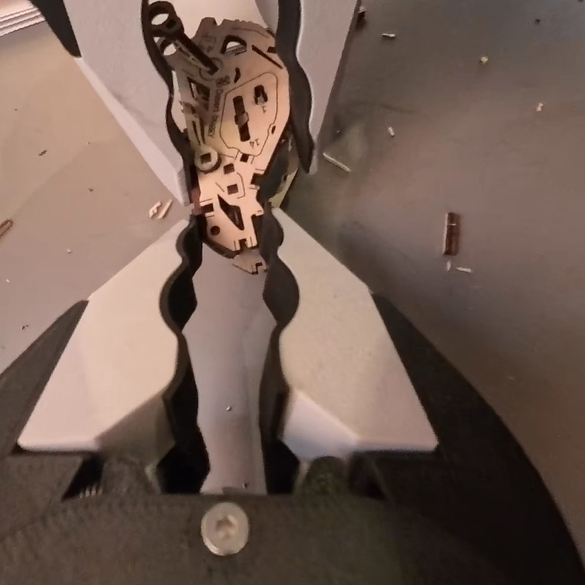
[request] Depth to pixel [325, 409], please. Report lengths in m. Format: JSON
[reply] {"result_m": 0.071}
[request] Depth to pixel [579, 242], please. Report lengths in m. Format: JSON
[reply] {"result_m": 0.173}
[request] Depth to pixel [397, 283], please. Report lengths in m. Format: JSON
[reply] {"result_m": 0.173}
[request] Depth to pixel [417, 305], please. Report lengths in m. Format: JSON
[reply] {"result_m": 0.171}
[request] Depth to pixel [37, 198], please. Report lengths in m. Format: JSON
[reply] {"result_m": 0.197}
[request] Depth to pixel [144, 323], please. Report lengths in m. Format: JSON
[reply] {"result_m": 0.082}
